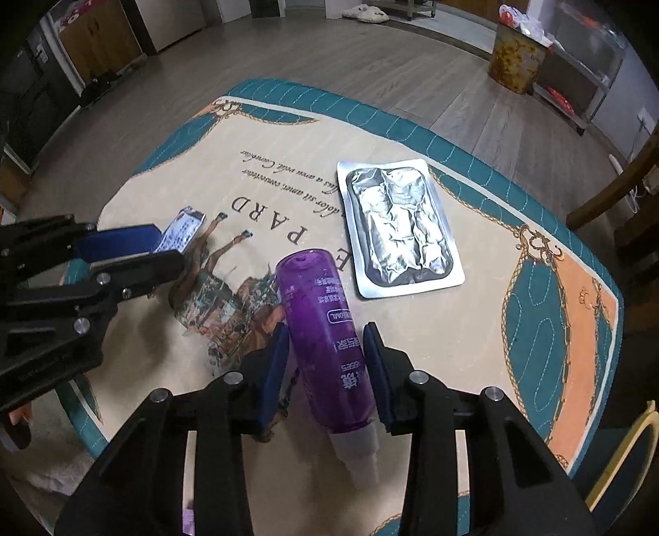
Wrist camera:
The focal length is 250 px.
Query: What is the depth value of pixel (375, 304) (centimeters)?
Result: 14.2 centimeters
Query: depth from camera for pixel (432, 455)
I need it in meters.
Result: 0.045 meters
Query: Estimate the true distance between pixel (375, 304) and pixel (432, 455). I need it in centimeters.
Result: 10.0 centimeters
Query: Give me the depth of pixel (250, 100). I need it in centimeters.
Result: 21.7 centimeters
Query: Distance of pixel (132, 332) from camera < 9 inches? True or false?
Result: true
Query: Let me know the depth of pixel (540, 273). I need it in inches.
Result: 5.5 inches
